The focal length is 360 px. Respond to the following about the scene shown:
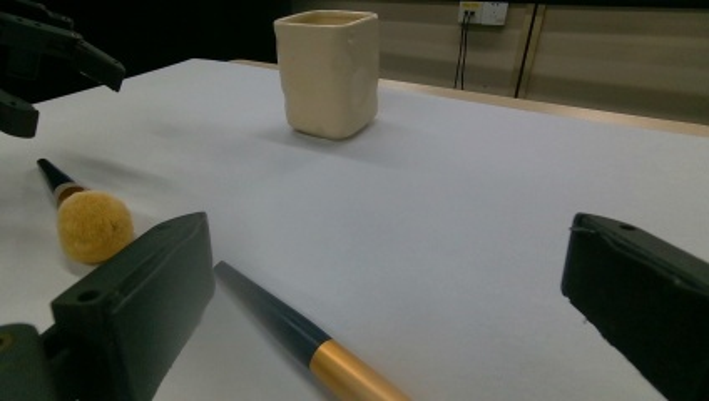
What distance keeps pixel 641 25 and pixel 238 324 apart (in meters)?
1.51

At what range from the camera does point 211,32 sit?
1184 mm

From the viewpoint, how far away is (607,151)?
332mm

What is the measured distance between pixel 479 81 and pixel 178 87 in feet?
4.09

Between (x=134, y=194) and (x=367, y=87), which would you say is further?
(x=367, y=87)

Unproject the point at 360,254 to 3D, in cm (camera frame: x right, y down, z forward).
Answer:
(0.4, 3.5, 23.0)

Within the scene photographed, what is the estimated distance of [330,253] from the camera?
23.2cm

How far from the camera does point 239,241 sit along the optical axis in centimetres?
24.4

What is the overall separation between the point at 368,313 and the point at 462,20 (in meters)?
1.44

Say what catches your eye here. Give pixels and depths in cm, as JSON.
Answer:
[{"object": "cup", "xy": [330, 71], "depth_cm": 32.2}]

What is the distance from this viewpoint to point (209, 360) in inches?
6.81

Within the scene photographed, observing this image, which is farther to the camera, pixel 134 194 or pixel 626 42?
pixel 626 42

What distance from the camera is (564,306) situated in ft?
0.63

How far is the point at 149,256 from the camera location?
6.8cm

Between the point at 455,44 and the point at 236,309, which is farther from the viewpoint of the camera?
the point at 455,44

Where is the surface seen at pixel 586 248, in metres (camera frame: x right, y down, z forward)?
(0.052, 0.011, 0.081)

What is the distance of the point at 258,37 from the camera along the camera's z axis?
1.34 meters
